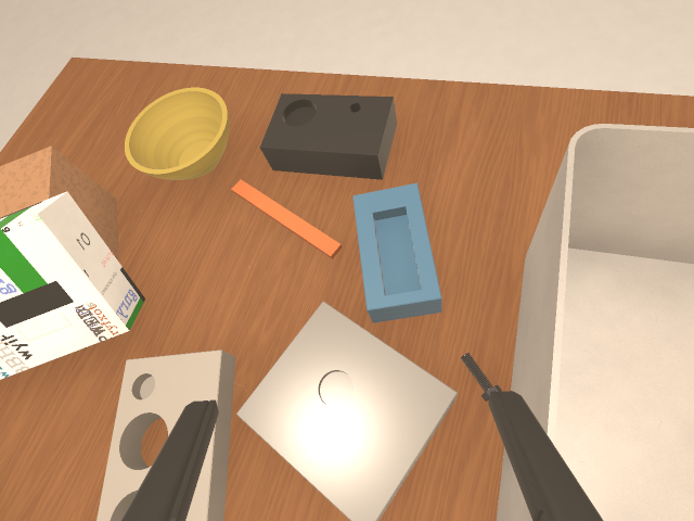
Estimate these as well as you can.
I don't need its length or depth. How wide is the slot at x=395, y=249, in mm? 21mm
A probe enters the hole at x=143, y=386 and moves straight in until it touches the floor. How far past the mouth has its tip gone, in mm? 8mm
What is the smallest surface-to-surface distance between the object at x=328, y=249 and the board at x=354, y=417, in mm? 36mm
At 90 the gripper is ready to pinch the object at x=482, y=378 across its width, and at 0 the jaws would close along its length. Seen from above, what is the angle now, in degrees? 63 degrees
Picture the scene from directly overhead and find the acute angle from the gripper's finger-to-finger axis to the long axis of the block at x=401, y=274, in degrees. 86 degrees
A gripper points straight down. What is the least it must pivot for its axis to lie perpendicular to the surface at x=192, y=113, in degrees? 58 degrees
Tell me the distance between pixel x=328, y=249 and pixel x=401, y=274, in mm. 57mm
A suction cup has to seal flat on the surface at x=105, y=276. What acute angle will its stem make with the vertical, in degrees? 90 degrees
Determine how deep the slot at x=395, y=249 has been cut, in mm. 10mm
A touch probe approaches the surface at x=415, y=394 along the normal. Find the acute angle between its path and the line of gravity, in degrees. 0 degrees
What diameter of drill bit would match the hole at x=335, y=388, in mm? 20mm
